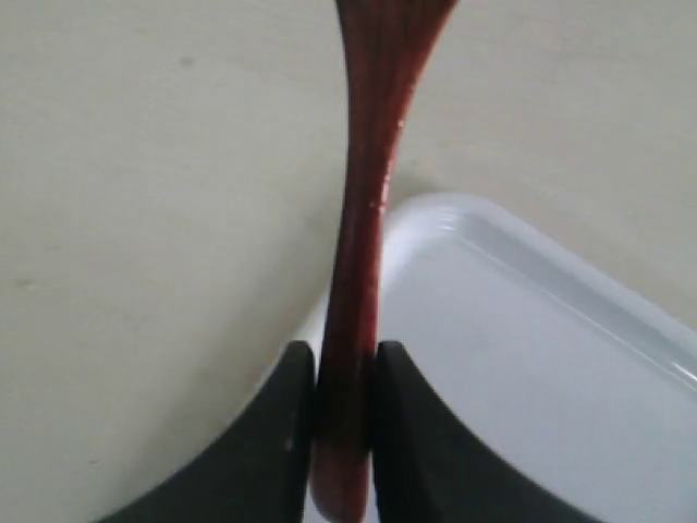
Input: How far off is the spot at pixel (517, 463) from whoever took this picture? [m]
Output: 0.208
Input: Find the depth of the spot at pixel (188, 149). [m]
Output: 0.211
Input: Looking at this photo, what's the depth of the spot at pixel (227, 16)? [m]
Output: 0.208
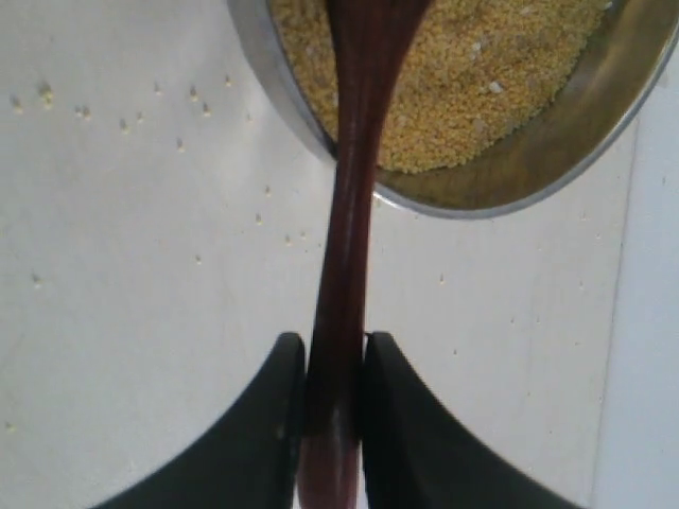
Input: How far off is the spot at pixel (668, 315) from whoever took this picture? [m]
Output: 0.294
Input: Find the depth of the spot at pixel (396, 266). [m]
Output: 0.220
Input: Looking at this photo, what's the depth of the spot at pixel (487, 169)? [m]
Output: 0.156
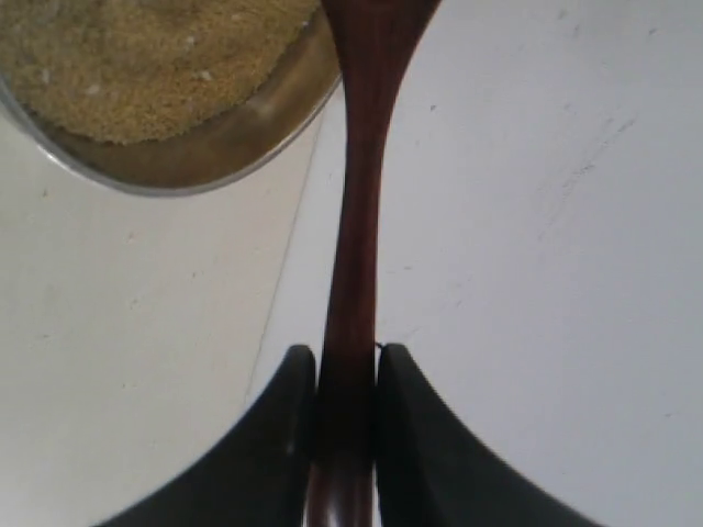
Input: How far off is the spot at pixel (449, 244) from whoever took this picture? [m]
Output: 0.309
Input: Find the depth of the spot at pixel (591, 304). [m]
Output: 0.271
Input: Looking at this photo, what's the depth of the spot at pixel (270, 296)? [m]
Output: 0.404
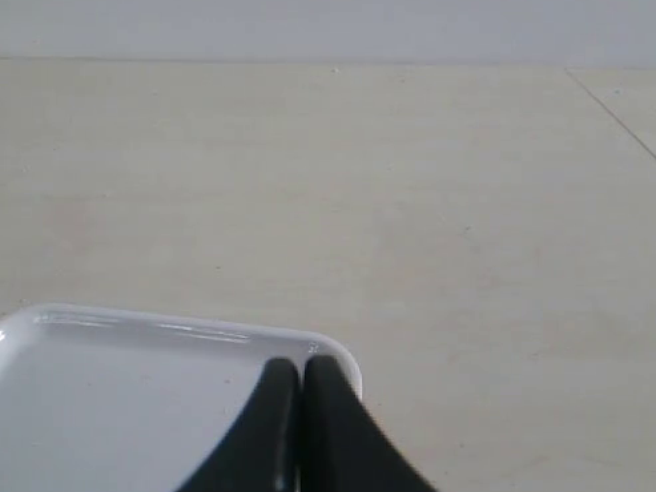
Input: How far off is the spot at pixel (427, 398) from whoever took this picture? [m]
Output: 0.338
Input: Find the depth of the spot at pixel (496, 16). [m]
Output: 0.648
Input: Looking at this photo, what's the depth of the spot at pixel (326, 240)? [m]
Output: 0.434
